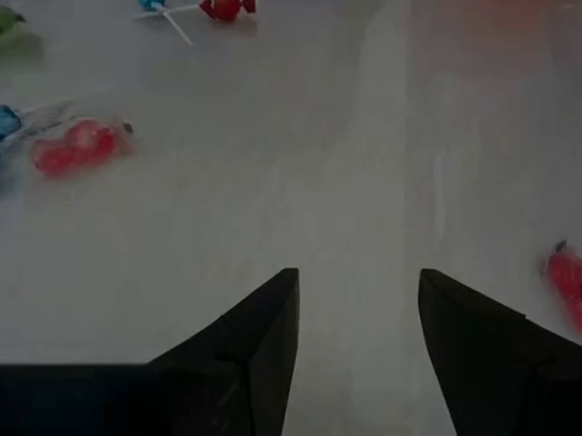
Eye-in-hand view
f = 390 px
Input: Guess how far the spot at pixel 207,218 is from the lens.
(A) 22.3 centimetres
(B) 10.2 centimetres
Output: A
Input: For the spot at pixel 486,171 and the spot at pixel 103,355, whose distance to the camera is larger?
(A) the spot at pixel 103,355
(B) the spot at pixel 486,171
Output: B
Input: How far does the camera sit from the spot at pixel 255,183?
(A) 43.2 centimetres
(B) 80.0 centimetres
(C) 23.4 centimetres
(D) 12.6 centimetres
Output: C
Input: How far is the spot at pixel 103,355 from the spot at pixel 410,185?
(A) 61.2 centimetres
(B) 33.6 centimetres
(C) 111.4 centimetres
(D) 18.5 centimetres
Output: D
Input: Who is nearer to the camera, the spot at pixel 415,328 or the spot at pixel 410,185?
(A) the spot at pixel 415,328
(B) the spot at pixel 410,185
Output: A
